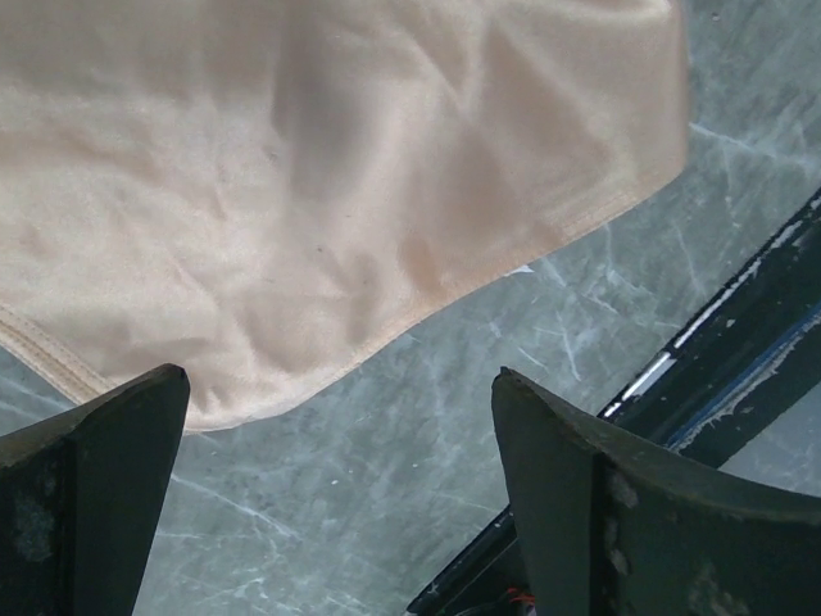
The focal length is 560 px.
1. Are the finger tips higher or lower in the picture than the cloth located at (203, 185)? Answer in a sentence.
The finger tips are lower in the picture.
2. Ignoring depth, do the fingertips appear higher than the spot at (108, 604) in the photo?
Yes.
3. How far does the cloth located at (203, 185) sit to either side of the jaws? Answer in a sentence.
With respect to the gripper tips, the lateral displacement of the cloth is 4.9 centimeters to the left.
